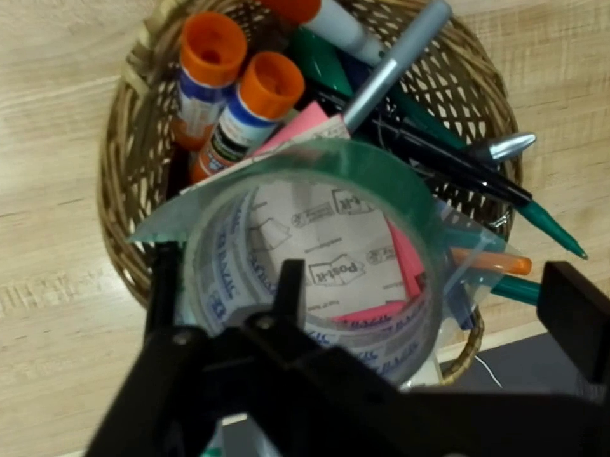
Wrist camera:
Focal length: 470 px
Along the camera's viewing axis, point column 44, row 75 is 26.1 centimeters out.
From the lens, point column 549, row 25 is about 29.1 centimeters away.
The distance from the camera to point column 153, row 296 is 17.8 centimeters.
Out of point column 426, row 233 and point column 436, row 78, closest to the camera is point column 426, row 233.
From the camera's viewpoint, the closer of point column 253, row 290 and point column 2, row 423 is point column 253, row 290.
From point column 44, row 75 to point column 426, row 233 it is 23.1 centimeters.
